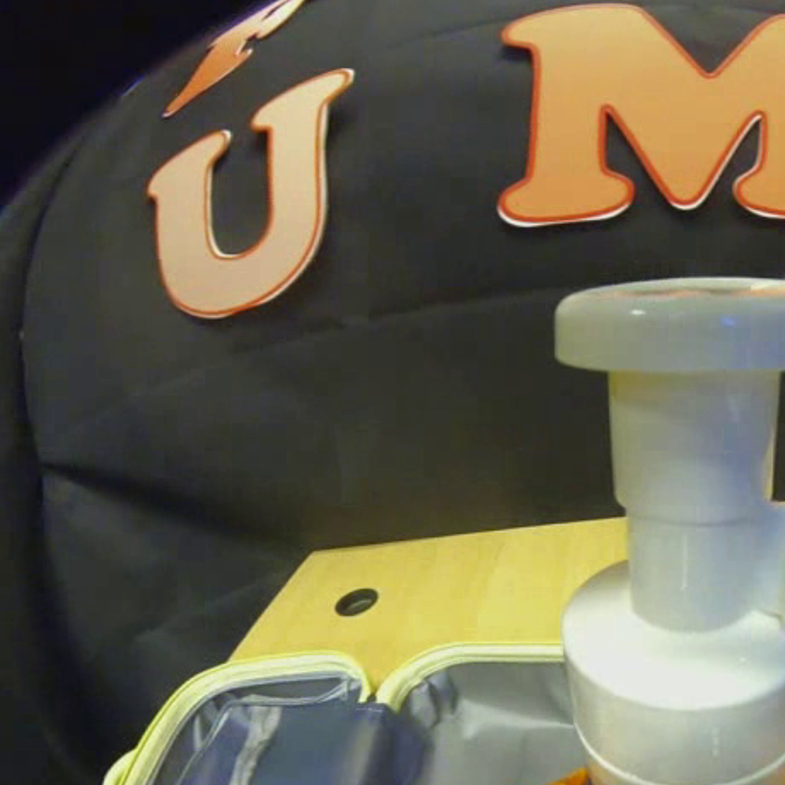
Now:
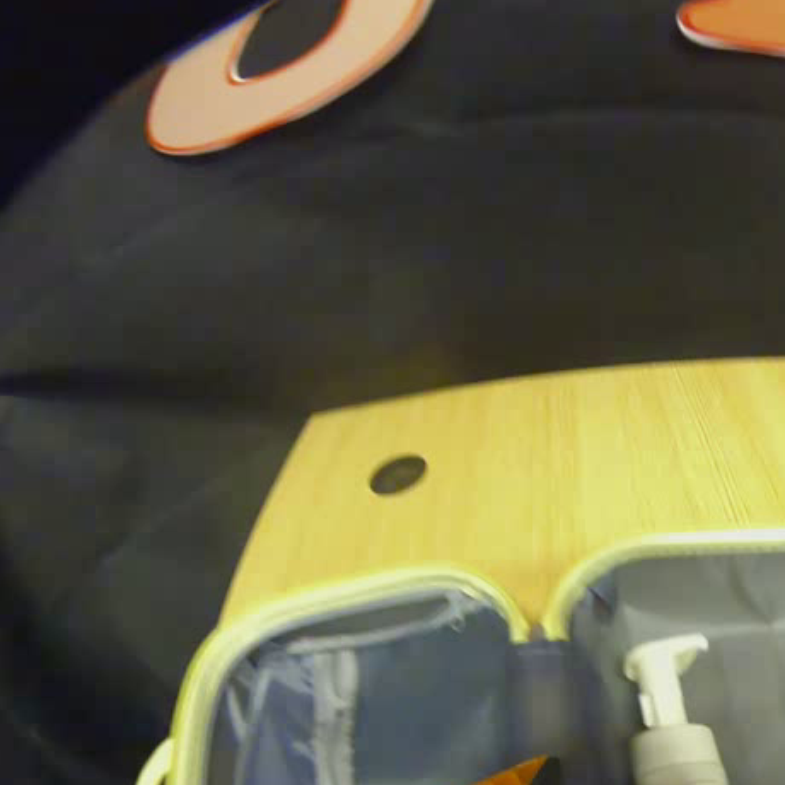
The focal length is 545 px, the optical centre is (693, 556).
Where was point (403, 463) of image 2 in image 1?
[362, 593]
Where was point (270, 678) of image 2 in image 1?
[227, 717]
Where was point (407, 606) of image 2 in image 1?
[311, 682]
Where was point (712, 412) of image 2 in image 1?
[607, 557]
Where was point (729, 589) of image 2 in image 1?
[539, 692]
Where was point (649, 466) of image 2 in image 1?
[537, 602]
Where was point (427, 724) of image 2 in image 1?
[303, 760]
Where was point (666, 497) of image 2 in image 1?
[541, 627]
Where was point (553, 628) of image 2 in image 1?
[390, 705]
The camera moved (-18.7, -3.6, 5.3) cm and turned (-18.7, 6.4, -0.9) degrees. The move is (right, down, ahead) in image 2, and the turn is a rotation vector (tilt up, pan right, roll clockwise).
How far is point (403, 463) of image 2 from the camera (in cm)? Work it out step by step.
In image 1: (362, 593)
Lens distortion: too large to triangulate
Depth ≈ 46.9 cm
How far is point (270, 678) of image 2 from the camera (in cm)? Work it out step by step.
In image 1: (227, 717)
Lens distortion: too large to triangulate
Depth ≈ 26.8 cm
